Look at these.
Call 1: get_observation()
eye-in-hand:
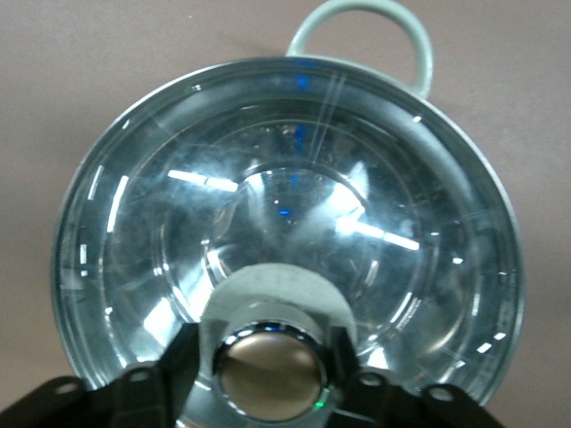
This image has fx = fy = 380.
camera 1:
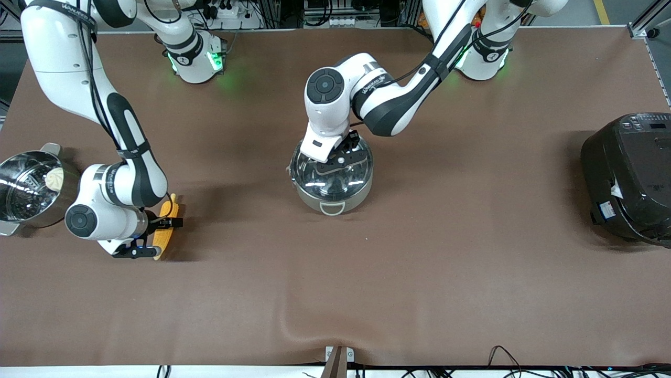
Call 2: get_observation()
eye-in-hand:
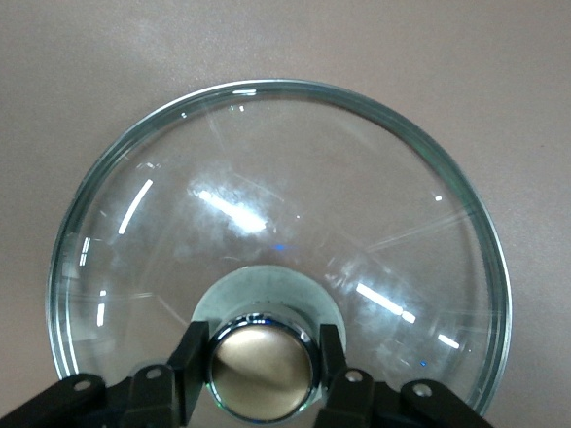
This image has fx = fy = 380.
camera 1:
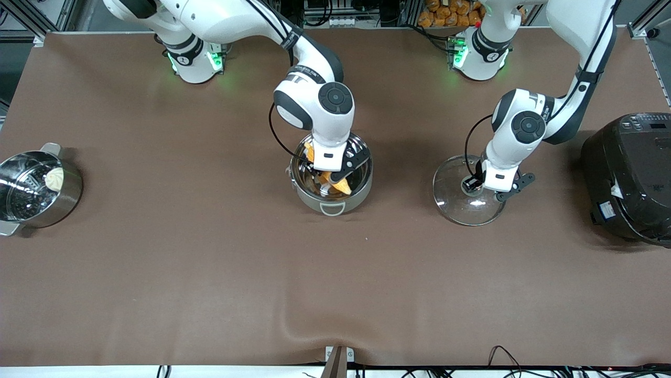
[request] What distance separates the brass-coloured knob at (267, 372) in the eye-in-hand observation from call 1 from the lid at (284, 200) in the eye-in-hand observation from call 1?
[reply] 9.7 centimeters.
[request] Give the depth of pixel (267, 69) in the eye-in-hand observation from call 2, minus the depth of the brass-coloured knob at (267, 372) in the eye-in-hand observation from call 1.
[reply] 6.2 centimeters.
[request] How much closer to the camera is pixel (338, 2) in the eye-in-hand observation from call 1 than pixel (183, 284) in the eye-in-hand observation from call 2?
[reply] 3.2 centimeters.
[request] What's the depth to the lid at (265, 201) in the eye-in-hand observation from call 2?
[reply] 19.5 centimeters.
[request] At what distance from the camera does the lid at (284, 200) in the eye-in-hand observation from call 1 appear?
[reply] 20.8 centimeters.
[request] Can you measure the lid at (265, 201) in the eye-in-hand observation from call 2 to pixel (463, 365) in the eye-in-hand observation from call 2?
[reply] 13.7 centimeters.
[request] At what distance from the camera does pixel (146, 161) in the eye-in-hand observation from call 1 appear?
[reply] 18.9 centimeters.
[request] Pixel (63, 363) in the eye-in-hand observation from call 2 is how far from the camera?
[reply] 20.3 centimeters.
